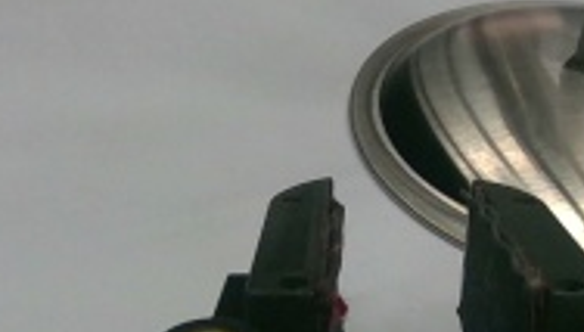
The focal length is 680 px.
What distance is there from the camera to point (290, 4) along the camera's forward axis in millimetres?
273

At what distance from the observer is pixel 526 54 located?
228 millimetres

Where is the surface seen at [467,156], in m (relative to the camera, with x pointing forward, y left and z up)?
(0.188, -0.050, 0.002)

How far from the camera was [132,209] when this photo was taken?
18.4 centimetres

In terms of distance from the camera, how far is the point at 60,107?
0.22 meters

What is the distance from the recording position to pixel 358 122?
0.674 feet

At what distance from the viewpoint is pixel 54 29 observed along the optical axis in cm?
26.3

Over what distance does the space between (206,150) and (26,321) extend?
0.07m

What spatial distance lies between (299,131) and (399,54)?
0.167 ft

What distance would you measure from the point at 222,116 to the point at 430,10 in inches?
3.95

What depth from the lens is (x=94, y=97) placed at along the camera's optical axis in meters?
0.23

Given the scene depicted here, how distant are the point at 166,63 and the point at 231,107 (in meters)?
0.04

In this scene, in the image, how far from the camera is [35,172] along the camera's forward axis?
0.20 metres

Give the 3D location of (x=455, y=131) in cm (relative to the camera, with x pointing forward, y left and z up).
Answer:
(19.8, -4.8, 1.0)

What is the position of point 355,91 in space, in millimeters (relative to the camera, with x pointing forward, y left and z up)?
(218, -21, 24)

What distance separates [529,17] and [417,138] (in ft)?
0.28

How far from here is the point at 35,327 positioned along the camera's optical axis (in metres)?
0.15

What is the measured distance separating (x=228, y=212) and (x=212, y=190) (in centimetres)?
1.0
